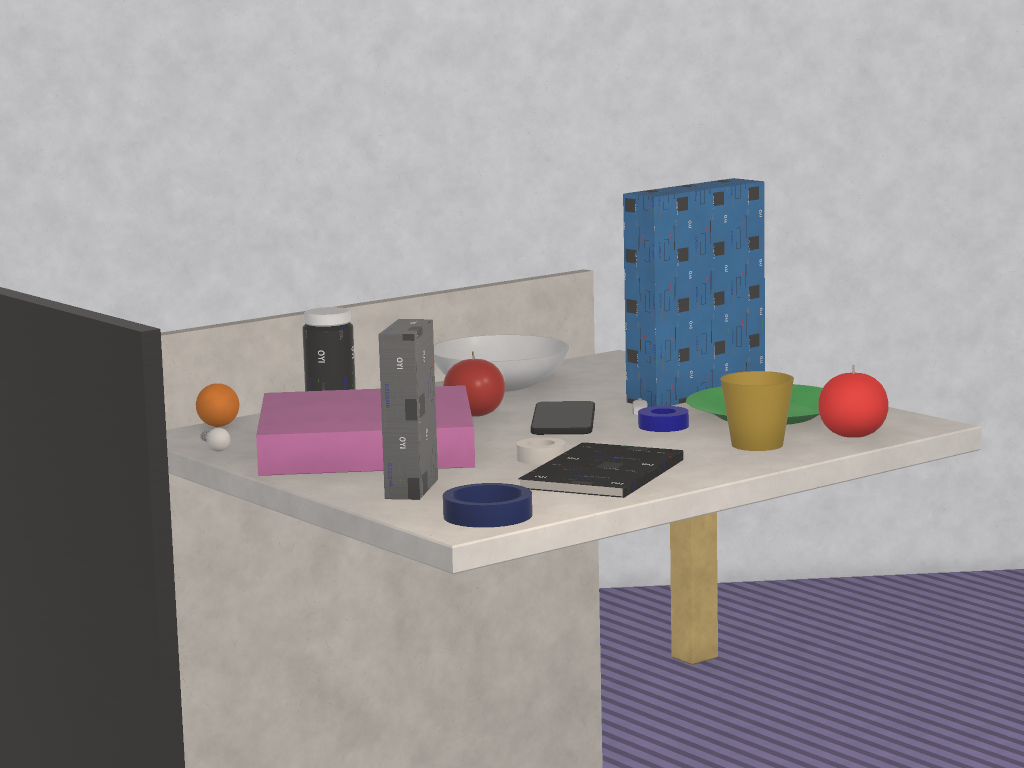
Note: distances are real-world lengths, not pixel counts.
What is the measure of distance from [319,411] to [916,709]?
6.753 ft

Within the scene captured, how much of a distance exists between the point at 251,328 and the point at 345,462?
439 mm

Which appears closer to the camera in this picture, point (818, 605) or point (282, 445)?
point (282, 445)

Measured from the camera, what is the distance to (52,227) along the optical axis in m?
5.143

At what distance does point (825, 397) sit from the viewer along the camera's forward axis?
2.845 metres

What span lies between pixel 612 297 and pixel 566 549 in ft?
5.909

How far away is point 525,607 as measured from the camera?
348.9 cm

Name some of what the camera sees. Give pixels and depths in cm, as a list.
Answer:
- ball [217, 405]: 297.9 cm

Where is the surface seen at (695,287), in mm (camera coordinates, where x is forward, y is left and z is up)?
(3060, -233, 122)

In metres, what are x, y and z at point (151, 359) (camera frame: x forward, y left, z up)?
(2.185, 0.326, 0.022)

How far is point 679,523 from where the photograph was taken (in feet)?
15.807

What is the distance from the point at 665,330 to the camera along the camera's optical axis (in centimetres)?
303.6

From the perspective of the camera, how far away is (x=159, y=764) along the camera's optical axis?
226.9 cm

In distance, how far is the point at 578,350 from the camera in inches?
136.96

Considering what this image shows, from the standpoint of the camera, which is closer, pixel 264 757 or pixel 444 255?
pixel 264 757

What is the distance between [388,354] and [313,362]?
1.536 feet

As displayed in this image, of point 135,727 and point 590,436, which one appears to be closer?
point 135,727

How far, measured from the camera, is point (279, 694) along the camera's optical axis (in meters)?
3.248
